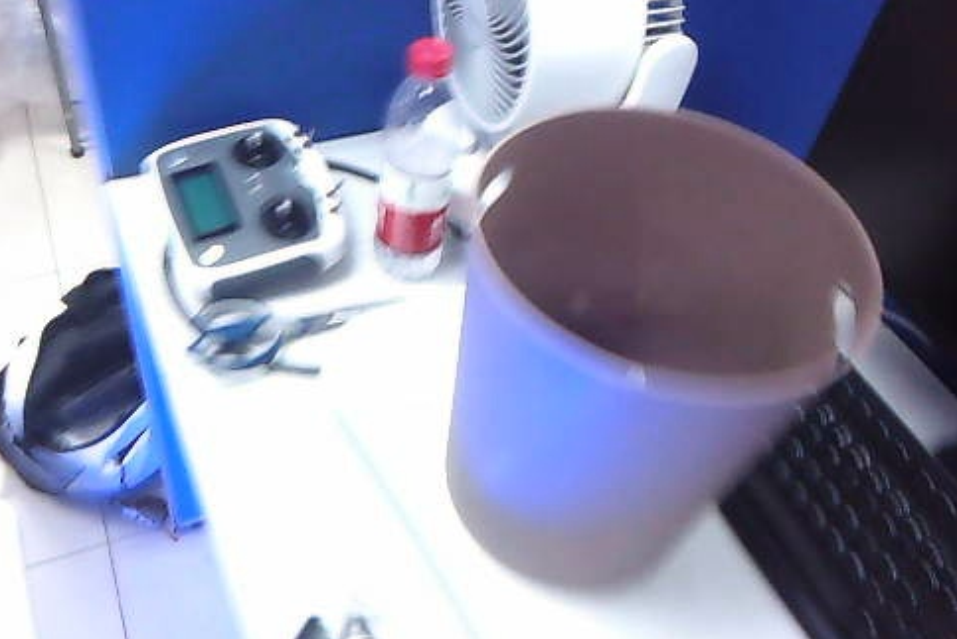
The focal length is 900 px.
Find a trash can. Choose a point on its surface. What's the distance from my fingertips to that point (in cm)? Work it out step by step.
Where the fingertips would meet: at (332, 630), depth ≈ 9.6 cm
Trash can: at (663, 262), depth ≈ 57.6 cm
Forward = object depth - fingertip depth = 57.6 - 9.6 = 48.0 cm
Right of the fingertips ≈ 16.7 cm
Down from the fingertips ≈ -4.9 cm
Total distance = √(forward² + right² + down²) = √(48.0² + 16.7² + (-4.9)²) = 51.1 cm
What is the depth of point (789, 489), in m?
0.620
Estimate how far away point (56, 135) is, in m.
2.149
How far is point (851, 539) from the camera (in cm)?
59.7
